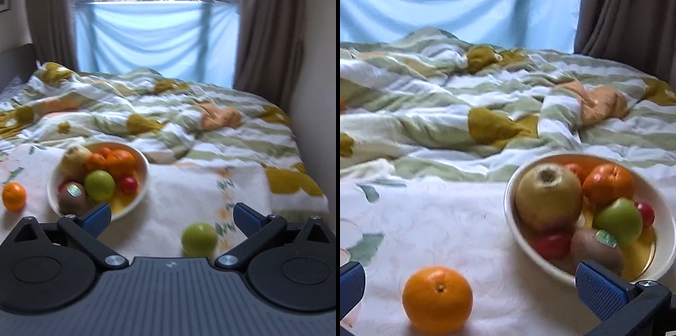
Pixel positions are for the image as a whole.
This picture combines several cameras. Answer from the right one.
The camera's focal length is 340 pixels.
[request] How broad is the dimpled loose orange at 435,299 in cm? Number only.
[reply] 5.7
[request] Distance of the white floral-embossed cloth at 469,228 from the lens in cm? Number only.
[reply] 35.7
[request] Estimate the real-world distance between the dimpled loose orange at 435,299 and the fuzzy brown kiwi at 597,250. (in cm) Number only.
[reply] 14.4
